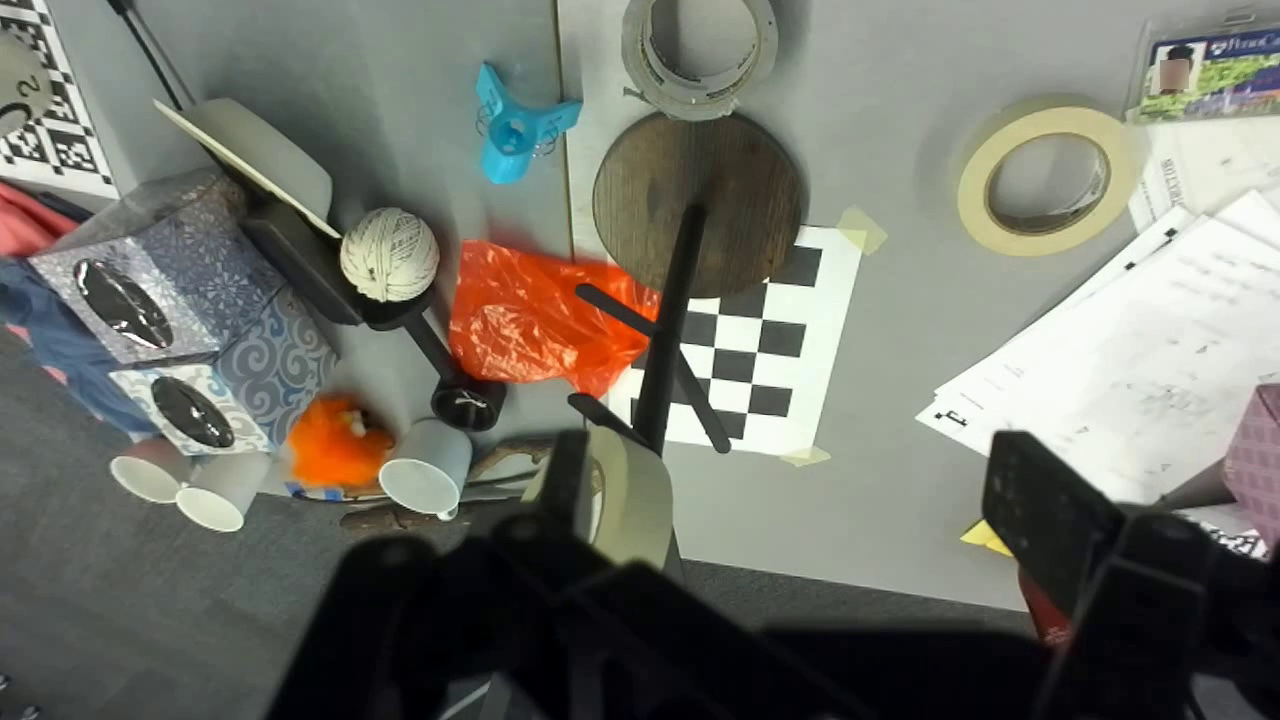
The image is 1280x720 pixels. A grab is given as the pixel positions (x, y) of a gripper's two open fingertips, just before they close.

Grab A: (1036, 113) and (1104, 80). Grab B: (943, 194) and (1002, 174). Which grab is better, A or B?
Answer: B

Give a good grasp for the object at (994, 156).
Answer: [[1074, 155], [1141, 121]]

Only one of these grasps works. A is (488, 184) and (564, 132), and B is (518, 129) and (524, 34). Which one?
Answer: A

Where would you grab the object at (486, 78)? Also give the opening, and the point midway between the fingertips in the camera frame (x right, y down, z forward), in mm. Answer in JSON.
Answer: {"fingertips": [[461, 138], [555, 172]], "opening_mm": 69, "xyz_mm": [-93, -144, 511]}

